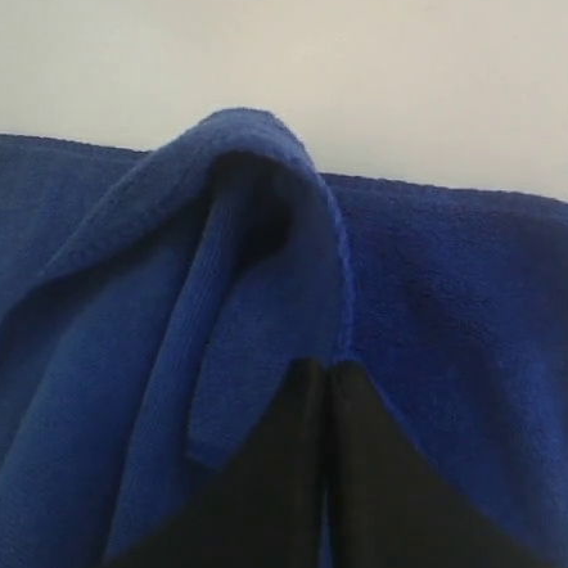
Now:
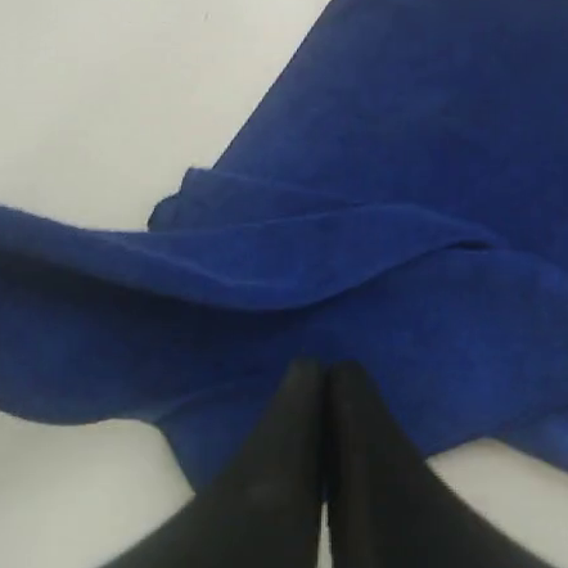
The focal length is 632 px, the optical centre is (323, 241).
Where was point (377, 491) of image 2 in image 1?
on the gripper
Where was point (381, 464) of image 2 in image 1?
on the gripper
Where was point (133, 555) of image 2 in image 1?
on the gripper
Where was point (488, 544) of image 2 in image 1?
on the gripper
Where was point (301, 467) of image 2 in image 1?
on the gripper
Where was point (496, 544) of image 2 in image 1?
on the gripper
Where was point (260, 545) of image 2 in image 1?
on the gripper
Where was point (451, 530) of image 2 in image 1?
on the gripper
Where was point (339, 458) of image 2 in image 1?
on the gripper
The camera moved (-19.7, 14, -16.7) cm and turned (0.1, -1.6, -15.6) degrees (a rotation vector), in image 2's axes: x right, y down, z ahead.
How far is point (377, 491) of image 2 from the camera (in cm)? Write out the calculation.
In image 1: it moves with the camera, so can't triangulate
Depth by eye ~ 7.5 cm
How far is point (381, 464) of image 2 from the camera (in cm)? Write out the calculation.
In image 1: it moves with the camera, so can't triangulate
Depth by eye ~ 8.1 cm
